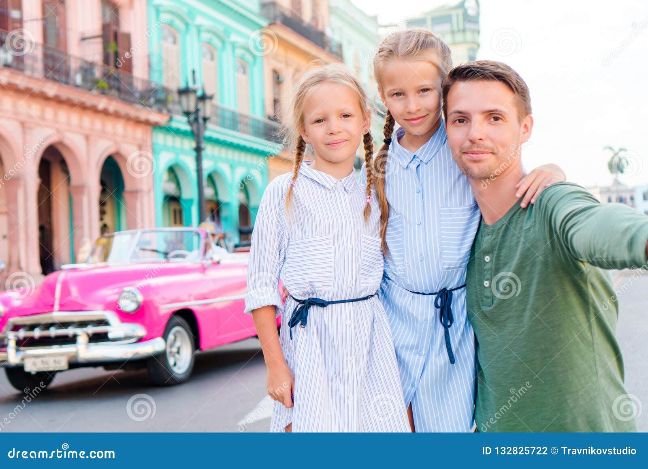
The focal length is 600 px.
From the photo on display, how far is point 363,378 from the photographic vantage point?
1858 mm

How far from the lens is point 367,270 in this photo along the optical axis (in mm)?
1929

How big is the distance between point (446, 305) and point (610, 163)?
390cm

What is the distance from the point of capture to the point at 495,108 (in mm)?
1735

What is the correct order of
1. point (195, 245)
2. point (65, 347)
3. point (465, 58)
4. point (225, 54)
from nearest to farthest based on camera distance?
point (65, 347)
point (195, 245)
point (225, 54)
point (465, 58)

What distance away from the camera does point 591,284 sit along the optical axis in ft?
5.10

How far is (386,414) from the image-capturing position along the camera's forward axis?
186cm

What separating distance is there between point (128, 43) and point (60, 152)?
11.2 ft

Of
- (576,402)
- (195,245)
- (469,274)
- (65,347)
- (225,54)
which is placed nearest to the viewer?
(576,402)

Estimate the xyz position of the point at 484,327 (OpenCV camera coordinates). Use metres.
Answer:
(0.48, 0.28, 1.79)

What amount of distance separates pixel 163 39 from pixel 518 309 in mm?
17285

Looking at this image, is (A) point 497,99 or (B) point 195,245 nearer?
(A) point 497,99

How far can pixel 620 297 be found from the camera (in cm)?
1005

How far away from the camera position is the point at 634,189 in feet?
135

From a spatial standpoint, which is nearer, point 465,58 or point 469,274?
point 469,274

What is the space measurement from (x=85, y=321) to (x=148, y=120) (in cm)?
1196

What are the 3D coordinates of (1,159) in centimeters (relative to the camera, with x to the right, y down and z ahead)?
(-701, -163, 1300)

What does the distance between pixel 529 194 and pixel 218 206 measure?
19.1 metres

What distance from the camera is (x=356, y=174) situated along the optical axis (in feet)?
7.45

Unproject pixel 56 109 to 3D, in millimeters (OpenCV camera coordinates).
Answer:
(-6063, -2841, 13570)

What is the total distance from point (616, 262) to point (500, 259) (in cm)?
49

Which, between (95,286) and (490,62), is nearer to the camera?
(490,62)

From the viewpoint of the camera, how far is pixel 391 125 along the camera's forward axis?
236 centimetres
